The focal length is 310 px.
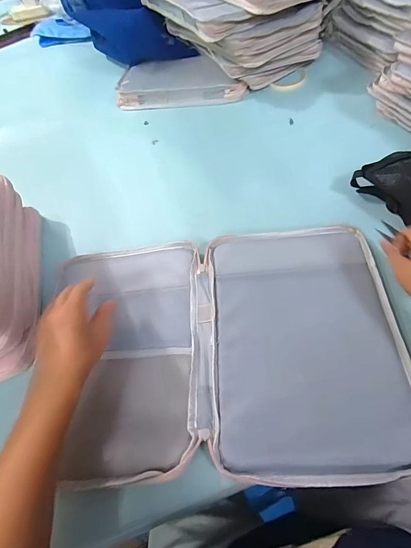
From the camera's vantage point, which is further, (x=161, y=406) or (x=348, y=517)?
(x=348, y=517)

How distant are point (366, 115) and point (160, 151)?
1.313 ft

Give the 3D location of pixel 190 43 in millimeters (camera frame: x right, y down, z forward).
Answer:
(-35, -543, 729)

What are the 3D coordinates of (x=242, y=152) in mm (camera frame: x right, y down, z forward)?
(71, -234, 596)

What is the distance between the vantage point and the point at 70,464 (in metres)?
0.353

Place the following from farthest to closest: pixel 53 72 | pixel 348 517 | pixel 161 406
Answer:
pixel 53 72
pixel 348 517
pixel 161 406

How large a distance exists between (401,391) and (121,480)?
0.312 m

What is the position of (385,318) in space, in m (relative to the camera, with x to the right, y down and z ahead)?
(0.222, 0.055, 0.383)

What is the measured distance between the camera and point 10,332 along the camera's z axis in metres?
0.400

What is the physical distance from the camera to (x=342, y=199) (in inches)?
19.37

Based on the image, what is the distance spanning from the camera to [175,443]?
13.59 inches

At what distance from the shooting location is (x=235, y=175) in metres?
0.581

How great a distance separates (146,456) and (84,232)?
378 millimetres

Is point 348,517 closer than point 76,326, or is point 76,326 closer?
point 76,326

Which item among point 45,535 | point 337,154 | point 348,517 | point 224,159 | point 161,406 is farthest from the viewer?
point 224,159

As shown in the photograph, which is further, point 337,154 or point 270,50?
point 270,50

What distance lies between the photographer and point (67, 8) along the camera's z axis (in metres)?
0.810

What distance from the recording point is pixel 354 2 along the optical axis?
0.630 metres

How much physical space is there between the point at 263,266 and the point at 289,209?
0.137 metres

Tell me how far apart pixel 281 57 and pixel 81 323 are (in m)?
0.664

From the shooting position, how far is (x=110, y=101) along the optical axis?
76.2 cm

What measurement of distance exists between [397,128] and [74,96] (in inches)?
29.53

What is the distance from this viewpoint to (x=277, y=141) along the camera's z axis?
1.941ft
